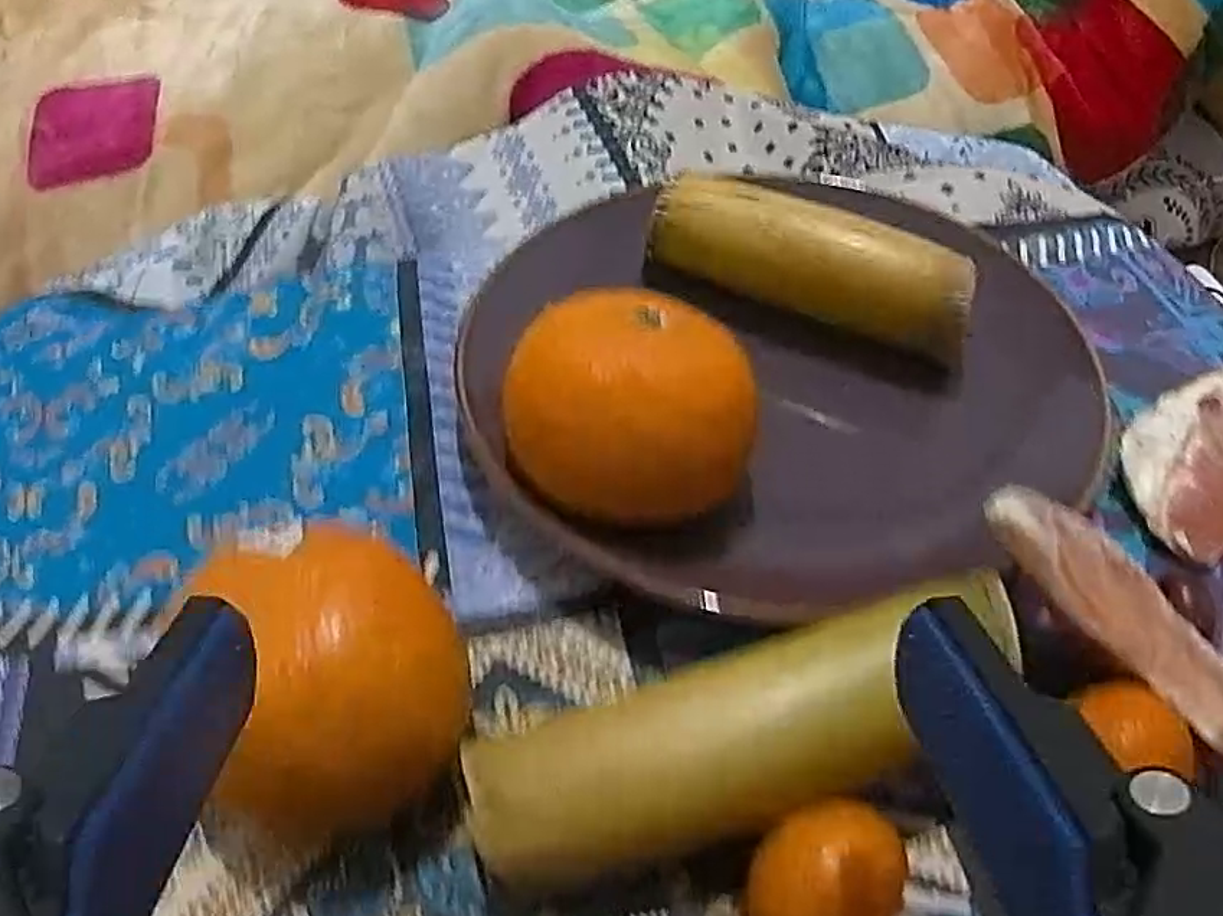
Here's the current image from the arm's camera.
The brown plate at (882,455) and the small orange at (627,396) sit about 8.9 cm from each other.
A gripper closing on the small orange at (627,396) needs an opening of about 5.9 cm.
